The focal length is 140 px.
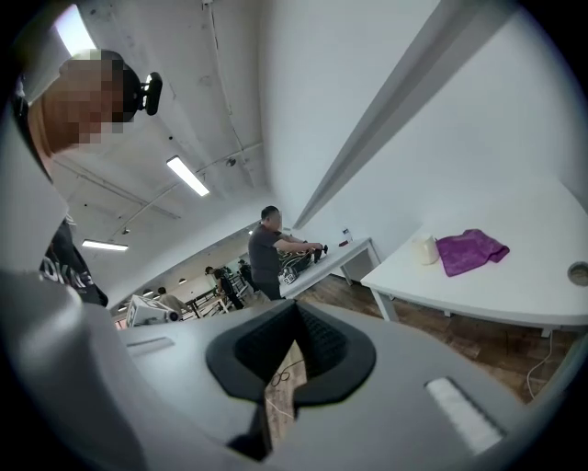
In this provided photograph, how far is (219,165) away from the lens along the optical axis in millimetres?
2451

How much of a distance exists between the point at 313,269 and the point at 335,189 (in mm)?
861

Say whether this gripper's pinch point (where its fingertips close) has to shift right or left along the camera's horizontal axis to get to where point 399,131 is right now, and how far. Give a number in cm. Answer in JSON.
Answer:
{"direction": "right", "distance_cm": 57.7}

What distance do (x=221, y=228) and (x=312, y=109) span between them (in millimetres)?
3482

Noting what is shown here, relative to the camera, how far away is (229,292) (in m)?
3.442

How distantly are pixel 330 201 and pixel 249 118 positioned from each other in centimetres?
185.0

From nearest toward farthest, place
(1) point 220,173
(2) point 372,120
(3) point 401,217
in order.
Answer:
(2) point 372,120, (3) point 401,217, (1) point 220,173

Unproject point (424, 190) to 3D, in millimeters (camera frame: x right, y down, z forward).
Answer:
(726, -235, 610)

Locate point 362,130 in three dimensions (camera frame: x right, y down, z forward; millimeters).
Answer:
(416, -648, 716)

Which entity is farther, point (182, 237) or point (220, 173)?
point (182, 237)

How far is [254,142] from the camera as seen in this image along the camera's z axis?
2289mm

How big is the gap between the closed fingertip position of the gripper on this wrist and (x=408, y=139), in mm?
937

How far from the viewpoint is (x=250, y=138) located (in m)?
2.161

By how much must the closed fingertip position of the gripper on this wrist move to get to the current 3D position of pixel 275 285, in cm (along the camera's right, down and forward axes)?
(-21.5, 49.1, 123.2)

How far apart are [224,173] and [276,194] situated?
1.322 meters

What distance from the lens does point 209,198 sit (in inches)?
134.70

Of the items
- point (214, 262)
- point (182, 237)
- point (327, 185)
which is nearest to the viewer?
point (327, 185)

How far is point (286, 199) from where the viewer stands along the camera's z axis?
2.769 meters

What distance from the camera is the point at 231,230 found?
11.491 ft

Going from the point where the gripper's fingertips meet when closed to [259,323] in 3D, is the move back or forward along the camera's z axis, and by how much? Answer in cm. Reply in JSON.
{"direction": "back", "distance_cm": 4.5}

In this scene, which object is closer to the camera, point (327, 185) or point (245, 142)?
point (327, 185)

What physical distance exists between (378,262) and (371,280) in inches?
34.89

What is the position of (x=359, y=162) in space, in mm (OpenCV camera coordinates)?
(488, -543, 961)

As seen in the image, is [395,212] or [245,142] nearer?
[395,212]

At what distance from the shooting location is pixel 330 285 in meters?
2.486

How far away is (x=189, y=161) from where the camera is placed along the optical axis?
198.9 cm

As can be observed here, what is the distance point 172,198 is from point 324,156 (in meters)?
3.505
